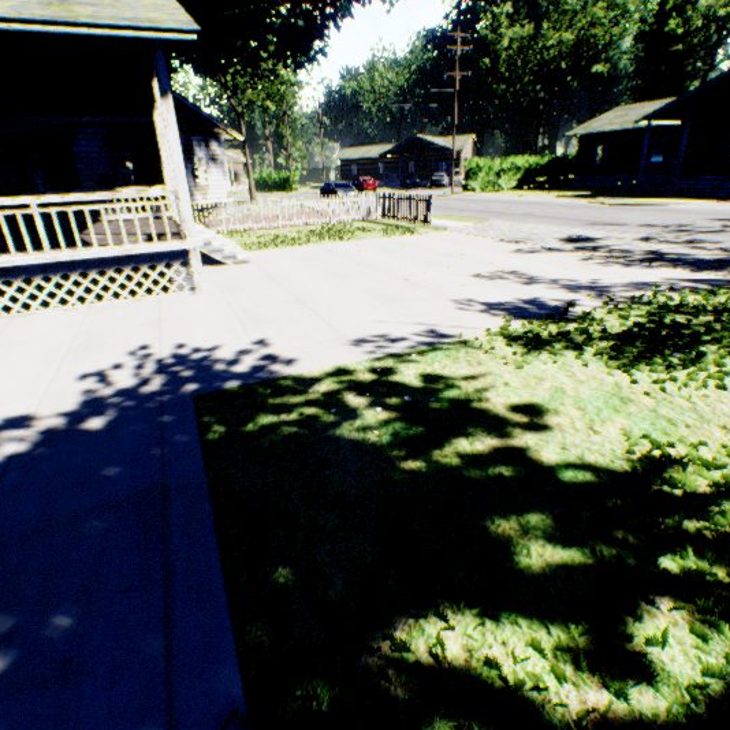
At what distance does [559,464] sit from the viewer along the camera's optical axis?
3.53 meters

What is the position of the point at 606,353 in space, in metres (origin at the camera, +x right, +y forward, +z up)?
(2.94, 5.41, 0.15)

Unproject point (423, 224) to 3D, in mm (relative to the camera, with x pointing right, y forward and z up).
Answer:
(2402, 18233, 5862)

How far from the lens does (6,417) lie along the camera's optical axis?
4.52m

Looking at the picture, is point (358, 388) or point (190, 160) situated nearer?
point (358, 388)

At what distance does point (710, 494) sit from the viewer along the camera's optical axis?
317 centimetres

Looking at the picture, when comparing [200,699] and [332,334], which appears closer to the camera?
[200,699]

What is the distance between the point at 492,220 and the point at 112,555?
19.5 metres

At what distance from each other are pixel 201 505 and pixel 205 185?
2604 cm

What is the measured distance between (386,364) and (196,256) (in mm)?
5554

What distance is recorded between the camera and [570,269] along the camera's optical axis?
9.86m

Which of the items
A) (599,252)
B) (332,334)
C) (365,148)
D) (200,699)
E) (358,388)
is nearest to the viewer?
(200,699)

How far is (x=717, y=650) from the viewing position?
7.14 feet

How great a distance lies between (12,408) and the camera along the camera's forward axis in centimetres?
471

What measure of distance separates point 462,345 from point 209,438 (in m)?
3.48

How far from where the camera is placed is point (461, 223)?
18.1 meters

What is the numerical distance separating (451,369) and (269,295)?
15.9 feet

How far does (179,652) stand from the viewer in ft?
7.27

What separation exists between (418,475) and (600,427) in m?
1.81

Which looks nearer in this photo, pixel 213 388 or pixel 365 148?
pixel 213 388

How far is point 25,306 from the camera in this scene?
8.72m

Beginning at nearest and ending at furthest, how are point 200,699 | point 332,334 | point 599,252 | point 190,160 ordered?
point 200,699 → point 332,334 → point 599,252 → point 190,160

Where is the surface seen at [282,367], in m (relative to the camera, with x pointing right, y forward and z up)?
(-1.05, 5.47, -0.02)
